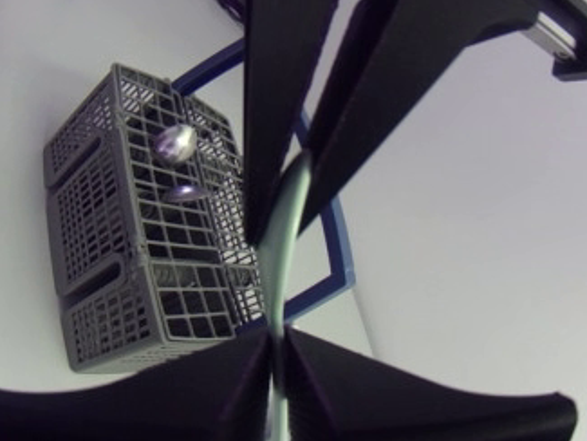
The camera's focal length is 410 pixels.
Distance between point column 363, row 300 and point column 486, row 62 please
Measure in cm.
~57.1 centimeters
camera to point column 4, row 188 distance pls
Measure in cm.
~27.7 centimeters
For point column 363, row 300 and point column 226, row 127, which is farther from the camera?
point column 363, row 300
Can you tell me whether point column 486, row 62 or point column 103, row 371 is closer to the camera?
point column 103, row 371
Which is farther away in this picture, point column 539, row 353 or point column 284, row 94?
point column 539, row 353
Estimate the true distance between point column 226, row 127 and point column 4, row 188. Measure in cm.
~21.6 centimeters
